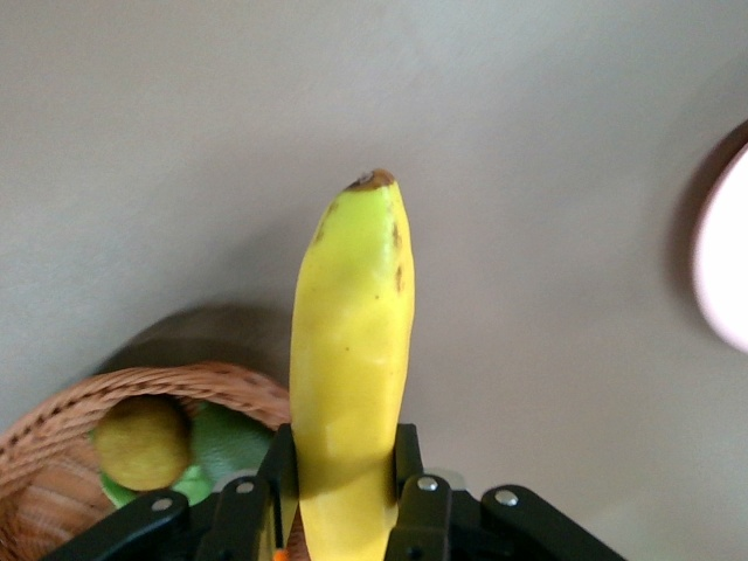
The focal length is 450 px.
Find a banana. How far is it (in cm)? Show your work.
Pixel: (352, 321)
Edge pixels: (291, 360), (405, 369)
Apparent size = sqrt((405 - 291)**2 + (369 - 360)**2) = 114 px
Actual size ~ 3.6 cm
Distance from the camera = focal length * actual size / apparent size = 450 * 3.6 / 114 = 14.2 cm
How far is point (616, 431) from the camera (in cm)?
38.6
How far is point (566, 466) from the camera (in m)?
0.395
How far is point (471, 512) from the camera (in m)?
0.111
